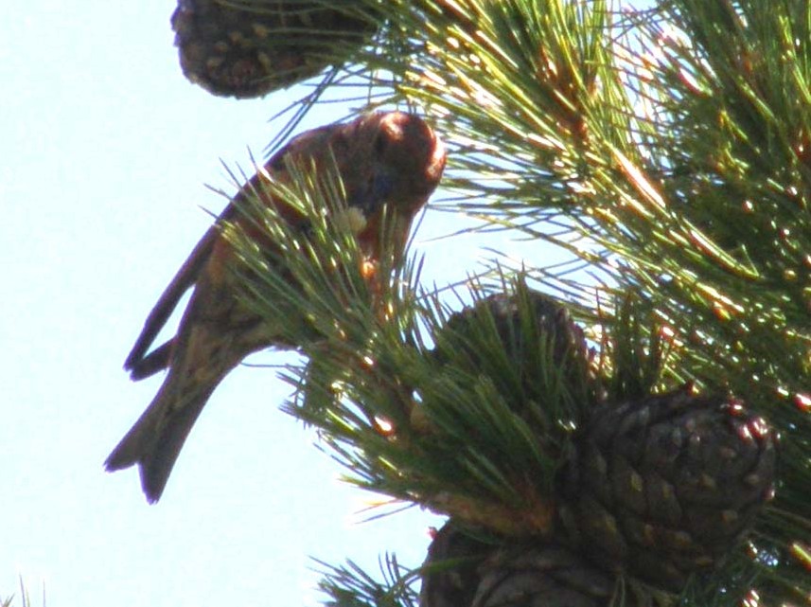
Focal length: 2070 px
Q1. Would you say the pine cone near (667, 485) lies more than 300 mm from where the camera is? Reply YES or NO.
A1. YES

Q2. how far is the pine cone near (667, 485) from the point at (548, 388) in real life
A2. 47 mm

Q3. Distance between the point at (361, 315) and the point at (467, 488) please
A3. 62 mm

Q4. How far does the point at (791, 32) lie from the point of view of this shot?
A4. 589 mm

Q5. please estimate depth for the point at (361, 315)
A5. 635 mm

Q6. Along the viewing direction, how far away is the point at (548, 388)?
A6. 620 mm

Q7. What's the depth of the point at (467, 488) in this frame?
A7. 624 mm

